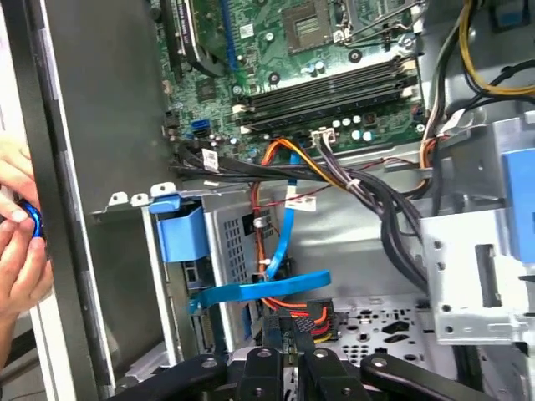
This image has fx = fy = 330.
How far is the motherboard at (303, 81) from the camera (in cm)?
31.6
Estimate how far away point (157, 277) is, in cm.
20.7
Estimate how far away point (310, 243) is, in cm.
33.4
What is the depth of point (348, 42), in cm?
28.8
